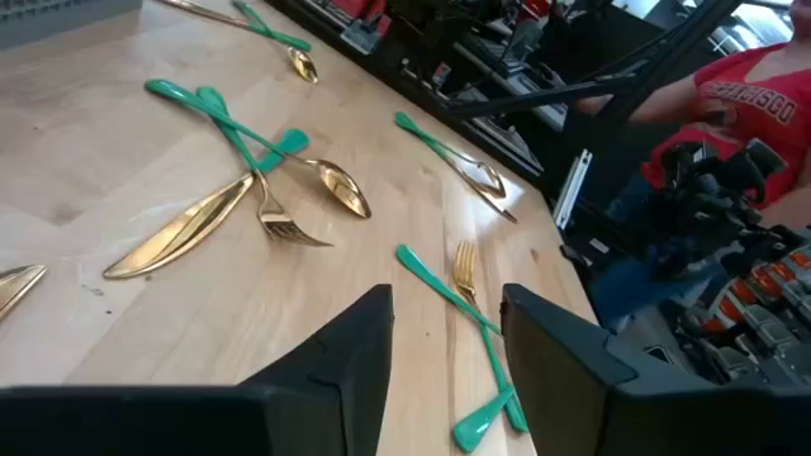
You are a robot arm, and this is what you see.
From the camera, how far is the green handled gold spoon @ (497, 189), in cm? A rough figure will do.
60

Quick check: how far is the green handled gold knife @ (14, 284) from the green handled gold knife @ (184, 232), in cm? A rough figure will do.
8

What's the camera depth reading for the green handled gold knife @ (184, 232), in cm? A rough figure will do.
24

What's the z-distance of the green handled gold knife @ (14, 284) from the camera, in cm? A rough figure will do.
17

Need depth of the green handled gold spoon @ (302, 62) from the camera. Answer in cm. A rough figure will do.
50

